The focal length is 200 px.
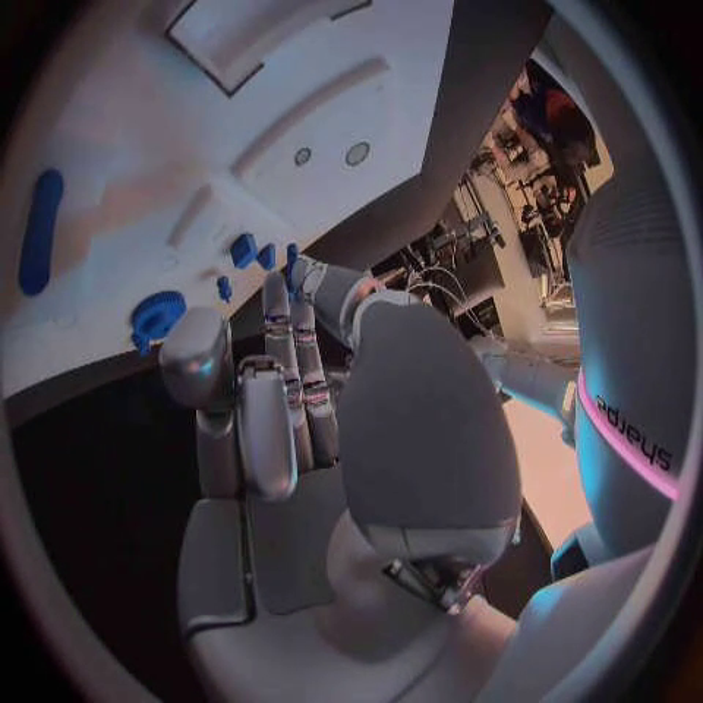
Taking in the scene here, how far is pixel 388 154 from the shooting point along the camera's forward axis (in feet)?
0.511

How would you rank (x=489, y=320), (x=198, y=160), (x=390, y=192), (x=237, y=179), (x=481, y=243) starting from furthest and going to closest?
(x=489, y=320) > (x=481, y=243) > (x=390, y=192) > (x=237, y=179) > (x=198, y=160)

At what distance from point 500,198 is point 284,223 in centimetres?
321.9

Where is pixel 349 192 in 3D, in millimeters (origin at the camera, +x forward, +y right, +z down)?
(188, 2, -136)

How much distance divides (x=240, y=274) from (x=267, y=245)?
0.051m

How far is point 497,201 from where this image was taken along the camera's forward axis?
1976 millimetres

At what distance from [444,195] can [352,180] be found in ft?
0.913

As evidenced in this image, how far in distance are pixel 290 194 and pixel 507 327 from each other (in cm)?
319.5

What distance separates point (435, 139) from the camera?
0.528 feet

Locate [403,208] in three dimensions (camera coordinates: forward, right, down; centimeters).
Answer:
(30.8, 10.0, -20.0)

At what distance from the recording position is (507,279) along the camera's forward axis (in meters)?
2.156

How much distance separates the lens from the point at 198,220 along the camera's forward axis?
0.356 feet

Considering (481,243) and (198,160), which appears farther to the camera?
(481,243)

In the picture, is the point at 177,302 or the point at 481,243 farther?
the point at 481,243

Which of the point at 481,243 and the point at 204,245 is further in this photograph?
the point at 481,243

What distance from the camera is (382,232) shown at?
0.375m

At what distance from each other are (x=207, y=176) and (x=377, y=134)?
0.427 feet

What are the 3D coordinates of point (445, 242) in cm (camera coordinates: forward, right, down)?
(114.2, 65.3, -56.9)

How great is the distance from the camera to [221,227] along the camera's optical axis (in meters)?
0.130

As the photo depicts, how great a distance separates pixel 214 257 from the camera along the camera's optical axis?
155 millimetres

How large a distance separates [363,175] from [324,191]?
4.4cm

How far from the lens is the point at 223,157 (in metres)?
0.082

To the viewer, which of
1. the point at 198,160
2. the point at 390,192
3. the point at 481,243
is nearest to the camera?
the point at 198,160
